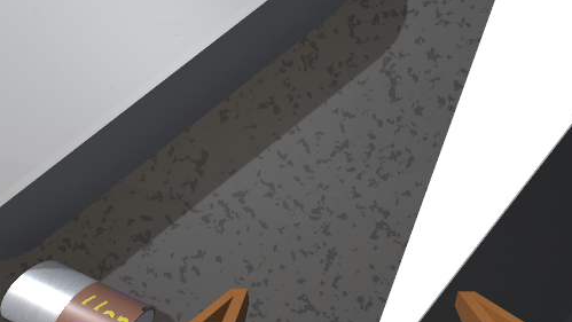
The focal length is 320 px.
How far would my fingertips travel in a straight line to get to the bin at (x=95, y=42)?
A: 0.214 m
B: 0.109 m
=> A
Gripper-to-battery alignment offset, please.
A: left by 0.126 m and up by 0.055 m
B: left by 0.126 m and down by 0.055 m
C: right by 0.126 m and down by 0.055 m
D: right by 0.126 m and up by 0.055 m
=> B
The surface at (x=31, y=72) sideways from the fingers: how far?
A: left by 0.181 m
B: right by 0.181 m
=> A
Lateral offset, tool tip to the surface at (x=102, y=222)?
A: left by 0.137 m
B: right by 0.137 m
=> A
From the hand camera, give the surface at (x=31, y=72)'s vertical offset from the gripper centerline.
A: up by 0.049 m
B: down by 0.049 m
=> A
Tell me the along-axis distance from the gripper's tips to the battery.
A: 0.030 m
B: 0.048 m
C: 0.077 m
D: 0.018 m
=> B
